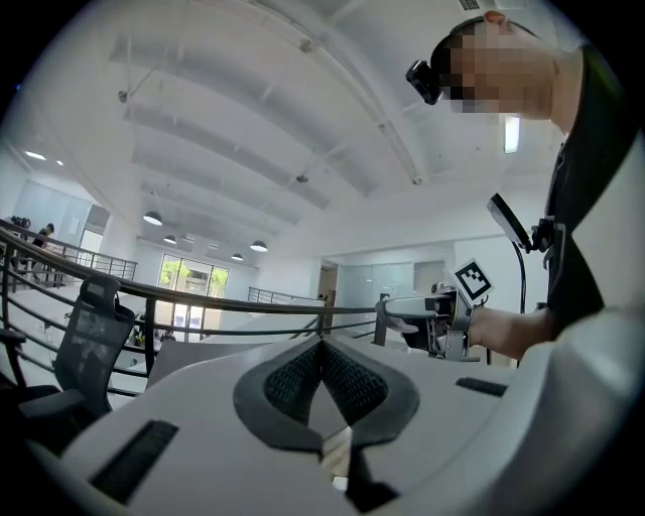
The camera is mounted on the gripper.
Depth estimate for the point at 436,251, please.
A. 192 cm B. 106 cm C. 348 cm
C
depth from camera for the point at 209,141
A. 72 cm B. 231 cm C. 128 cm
B
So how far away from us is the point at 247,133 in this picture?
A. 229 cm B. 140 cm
A
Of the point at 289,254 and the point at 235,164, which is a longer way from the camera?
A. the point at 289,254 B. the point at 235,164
A
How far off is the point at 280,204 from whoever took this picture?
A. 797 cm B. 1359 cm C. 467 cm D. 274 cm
C
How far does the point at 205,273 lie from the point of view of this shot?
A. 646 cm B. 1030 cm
A
